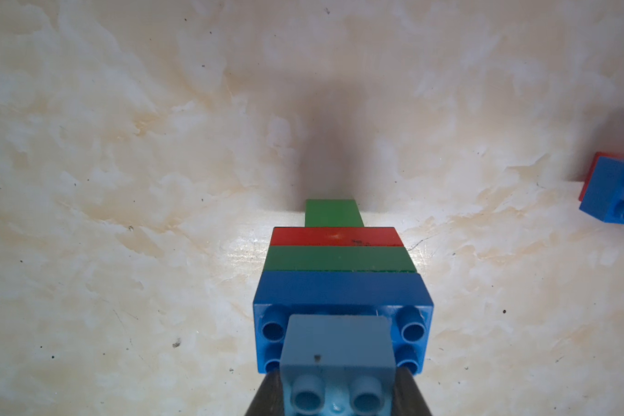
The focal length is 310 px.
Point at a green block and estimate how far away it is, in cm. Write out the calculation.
Position in the image: (329, 213)
Endpoints: (305, 213), (359, 213)
Size in pixels = 359 - 305 = 54 px
Real size ≈ 3.2 cm
Distance from the camera = focal length · real size / size in pixels = 310 · 3.2 / 54 = 18.4 cm
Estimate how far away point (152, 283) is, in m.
0.208
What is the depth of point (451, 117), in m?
0.183
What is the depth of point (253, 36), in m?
0.160
